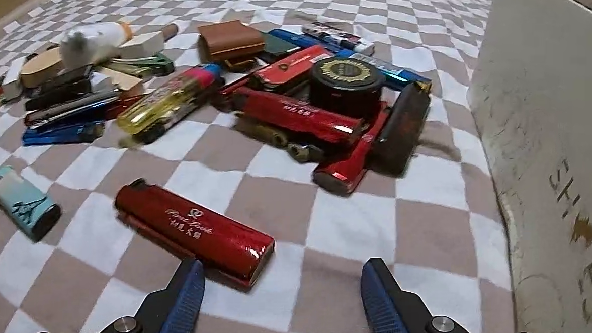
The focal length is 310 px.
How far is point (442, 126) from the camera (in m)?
0.184
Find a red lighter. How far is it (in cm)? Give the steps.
Location: (195, 228)
Edge pixels: (178, 256), (203, 206)
Apparent span = sqrt((203 - 178)^2 + (256 - 206)^2) = 56 px
True span ≈ 2.4 cm
Depth = focal length * true span / apparent span = 310 * 2.4 / 56 = 13.3 cm
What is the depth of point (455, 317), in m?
0.101
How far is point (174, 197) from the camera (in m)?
0.135
